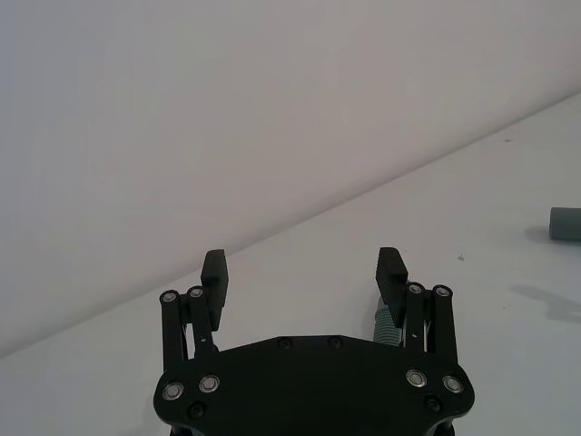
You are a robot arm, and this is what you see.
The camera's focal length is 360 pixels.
Comparing how far point [89, 197] and point [270, 167] are from the camera, the farther is point [270, 167].
Point [300, 84] and point [93, 292] sit about 30.4 cm from each other.
From the look of it, point [300, 84] is 37.6 cm from the camera.
The distance between the lens and point [78, 242] is 33.4 cm.
